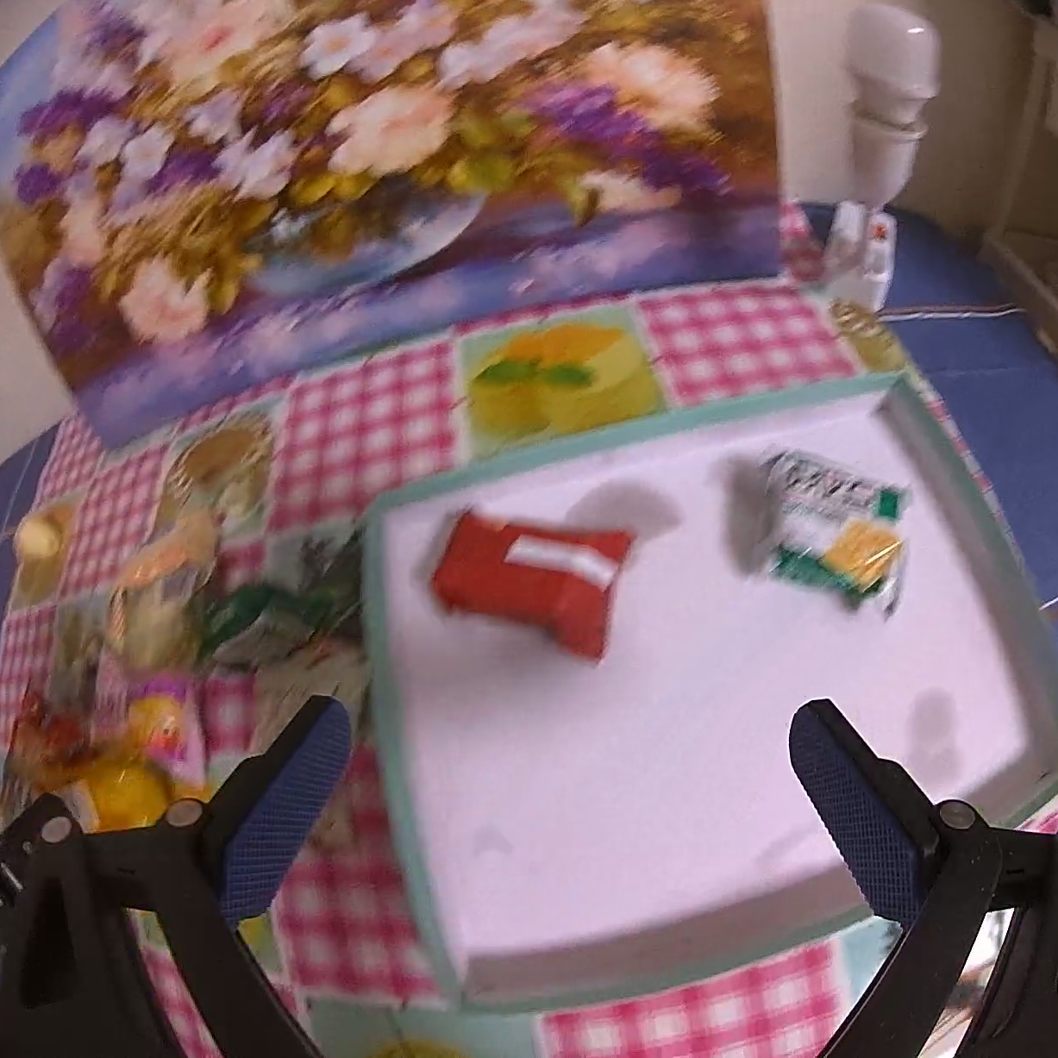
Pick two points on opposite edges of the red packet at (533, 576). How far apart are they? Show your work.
Actual size ~ 7.6 cm
Edges: (441, 552), (613, 597)
Apparent size = sqrt((613 - 441)**2 + (597 - 552)**2) = 178 px
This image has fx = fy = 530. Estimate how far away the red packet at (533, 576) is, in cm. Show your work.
Distance from the camera = focal length * actual size / apparent size = 530 * 7.6 / 178 = 22.6 cm
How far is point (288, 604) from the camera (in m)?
0.225
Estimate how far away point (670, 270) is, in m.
0.318
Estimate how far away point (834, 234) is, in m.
0.301
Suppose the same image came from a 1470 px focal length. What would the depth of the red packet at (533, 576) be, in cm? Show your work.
Distance from the camera = focal length * actual size / apparent size = 1470 * 7.6 / 178 = 62.8 cm
